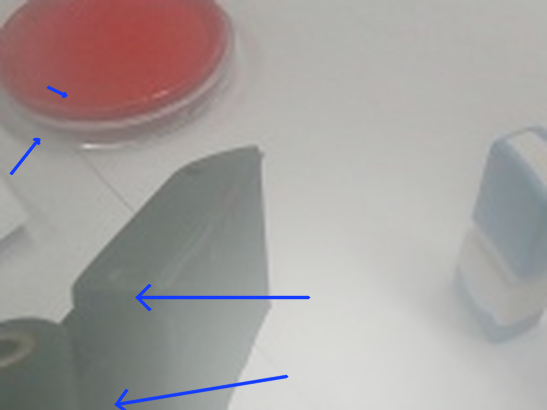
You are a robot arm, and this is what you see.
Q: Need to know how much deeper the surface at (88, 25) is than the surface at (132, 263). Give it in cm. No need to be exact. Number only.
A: 19
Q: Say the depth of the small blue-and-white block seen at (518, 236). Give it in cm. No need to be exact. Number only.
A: 16
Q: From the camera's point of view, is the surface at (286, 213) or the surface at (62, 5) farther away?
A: surface at (62, 5)
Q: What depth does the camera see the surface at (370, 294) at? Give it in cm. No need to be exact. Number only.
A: 21
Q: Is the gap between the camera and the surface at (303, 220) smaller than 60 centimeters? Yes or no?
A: yes
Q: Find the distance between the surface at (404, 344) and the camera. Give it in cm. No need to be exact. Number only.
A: 20
